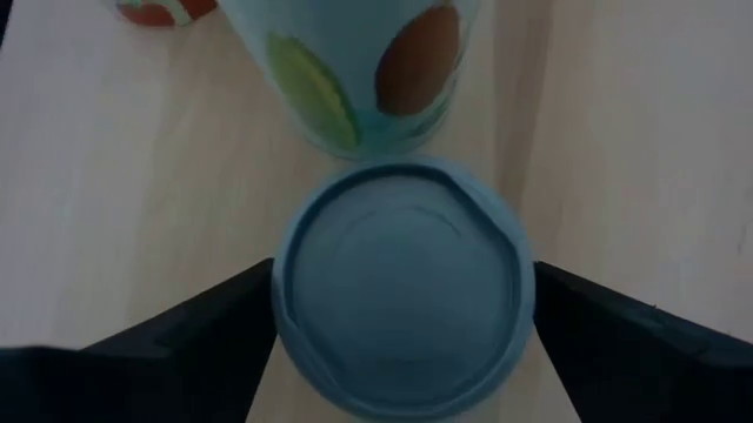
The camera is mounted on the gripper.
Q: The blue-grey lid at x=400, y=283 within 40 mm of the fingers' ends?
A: Yes.
